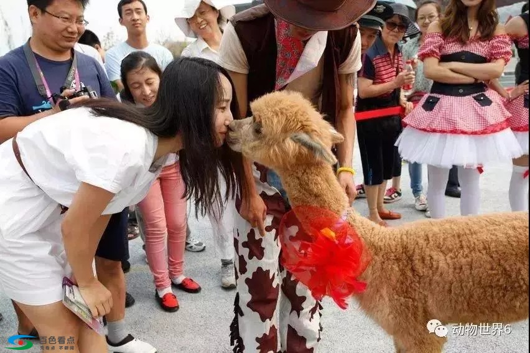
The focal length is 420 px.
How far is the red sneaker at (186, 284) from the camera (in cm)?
294.1
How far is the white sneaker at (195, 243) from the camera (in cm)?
363.9
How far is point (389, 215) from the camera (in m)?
4.09
